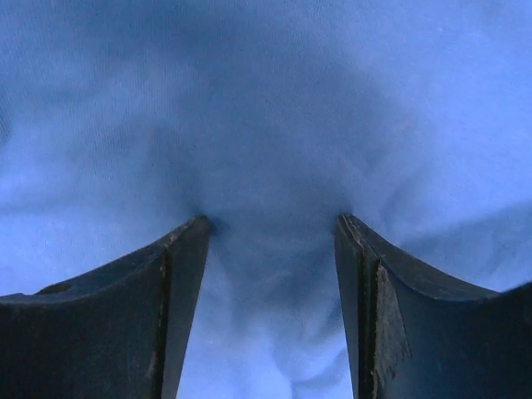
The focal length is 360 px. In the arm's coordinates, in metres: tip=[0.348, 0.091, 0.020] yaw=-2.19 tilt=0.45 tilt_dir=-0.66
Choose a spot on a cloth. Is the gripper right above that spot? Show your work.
Cloth: pixel (269, 97)
Where the gripper would land: (270, 215)
Offset right in the picture ≈ 0.000 m
Offset up in the picture ≈ 0.050 m
Picture right, in the arm's axes = (cos(yaw), sin(yaw)) = (cos(-2.19), sin(-2.19)) = (-0.580, -0.814)
Picture up, in the arm's axes = (-sin(yaw), cos(yaw)) = (0.814, -0.580)
Move = offset right × picture right + offset up × picture up = 0.000 × (-0.580, -0.814) + 0.050 × (0.814, -0.580) = (0.041, -0.029) m
Goal = tip + move = (0.348, 0.091) + (0.041, -0.029) = (0.389, 0.062) m
Length of the move = √(0.041² + (-0.029)²) = 0.050 m
Lined up (within 0.02 m)? 0.050 ≥ 0.02, so no
